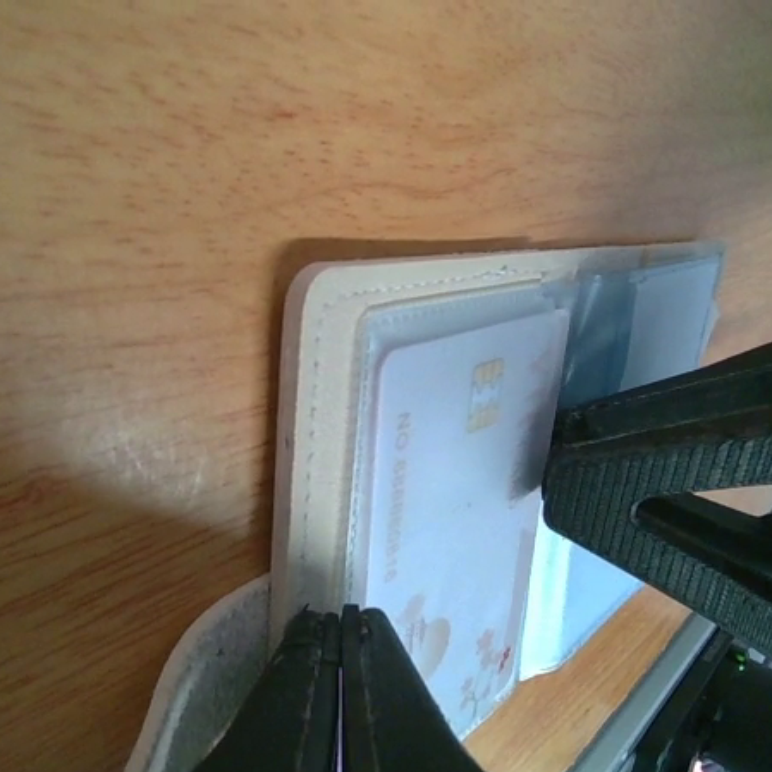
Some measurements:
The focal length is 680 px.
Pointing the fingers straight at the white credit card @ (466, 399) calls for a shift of 2 centimeters right and 3 centimeters up.
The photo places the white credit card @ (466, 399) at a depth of 10 centimeters.
